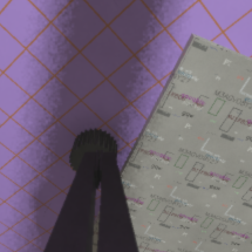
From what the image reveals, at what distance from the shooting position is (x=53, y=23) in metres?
0.181

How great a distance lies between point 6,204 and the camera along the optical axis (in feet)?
0.887

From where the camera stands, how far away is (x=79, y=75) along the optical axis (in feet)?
0.655

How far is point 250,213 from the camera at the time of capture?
0.827 feet

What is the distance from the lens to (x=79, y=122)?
0.220 meters

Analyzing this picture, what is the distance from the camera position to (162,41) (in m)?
0.185
